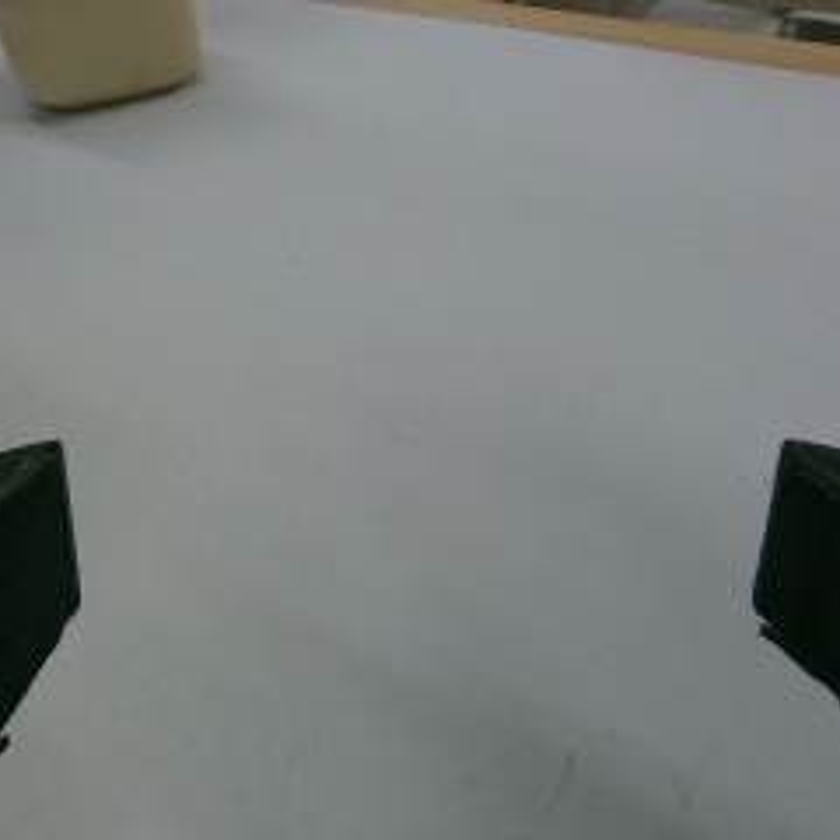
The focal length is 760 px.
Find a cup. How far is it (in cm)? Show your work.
Position in the image: (96, 50)
Opposite edges: (8, 54), (197, 54)
Apparent span = 197 - 8 = 189 px
Real span ≈ 7.8 cm
Distance from the camera = focal length * real span / apparent span = 760 * 7.8 / 189 = 31.4 cm
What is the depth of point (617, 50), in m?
0.35
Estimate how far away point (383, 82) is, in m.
0.34
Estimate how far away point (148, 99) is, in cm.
34.3
